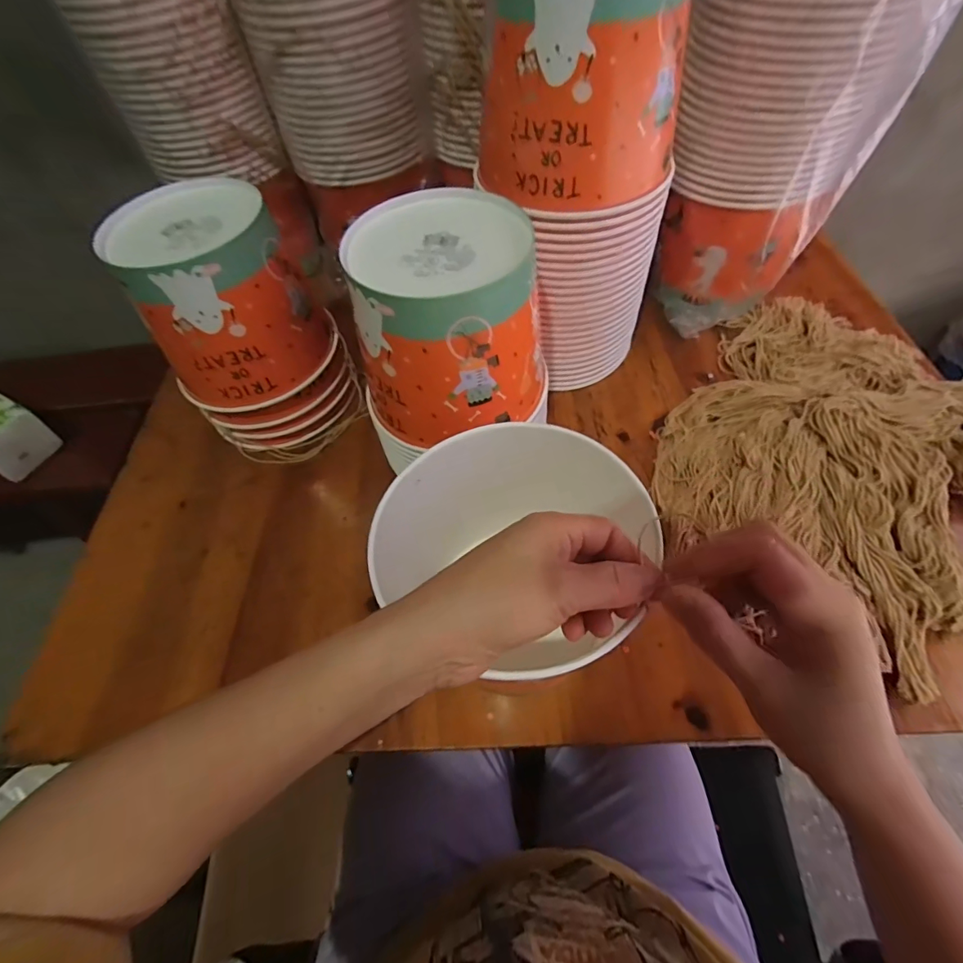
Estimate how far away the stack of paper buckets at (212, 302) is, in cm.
45.4
